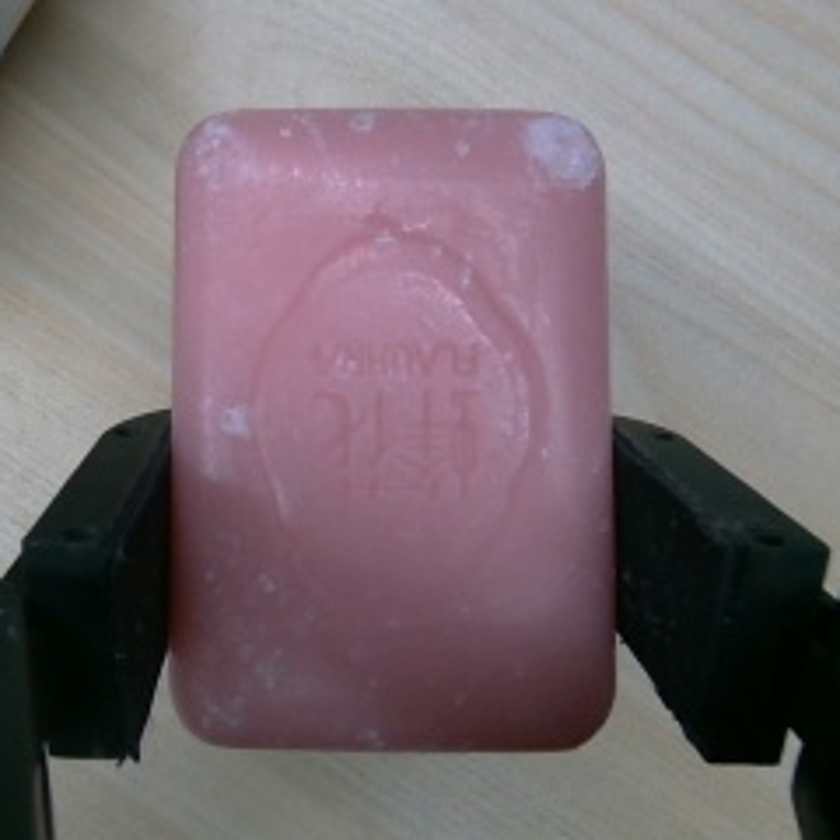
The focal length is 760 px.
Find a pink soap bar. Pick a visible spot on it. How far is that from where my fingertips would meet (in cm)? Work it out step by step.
Where the fingertips would meet: at (377, 463), depth ~ 11.2 cm
Pink soap bar: at (393, 421), depth ~ 8.4 cm
Ahead = object depth - fingertip depth = 8.4 - 11.2 = -2.8 cm
Right of the fingertips ~ 0.0 cm
Down from the fingertips ~ -0.6 cm
Distance = sqrt(ahead**2 + right**2 + down**2) = sqrt((-2.8)**2 + 0.0**2 + (-0.6)**2) = 2.9 cm
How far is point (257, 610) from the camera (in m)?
0.085
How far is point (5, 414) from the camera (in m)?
0.167
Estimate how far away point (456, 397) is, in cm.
8.4
